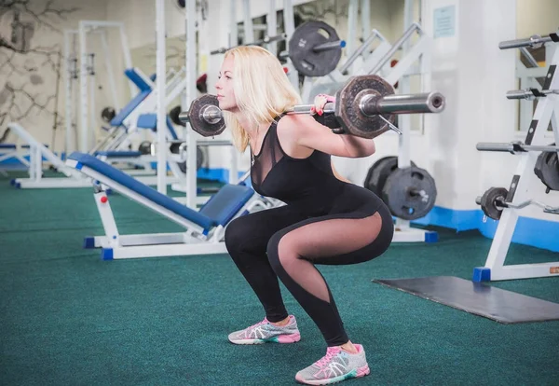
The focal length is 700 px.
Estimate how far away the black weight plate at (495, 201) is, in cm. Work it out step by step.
Edge pixels: (494, 187), (494, 220)
True span ≈ 15.7 cm
Span in pixels = 220 − 187 = 33 px
Distance = focal length × true span ÷ span in pixels = 700 × 15.7 ÷ 33 = 333.0 cm
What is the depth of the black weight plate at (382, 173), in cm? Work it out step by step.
Edge pixels: (395, 155), (374, 193)
True span ≈ 28.0 cm
Span in pixels = √((395 − 374)² + (193 − 155)²) = 43 px
Distance = focal length × true span ÷ span in pixels = 700 × 28.0 ÷ 43 = 455.8 cm
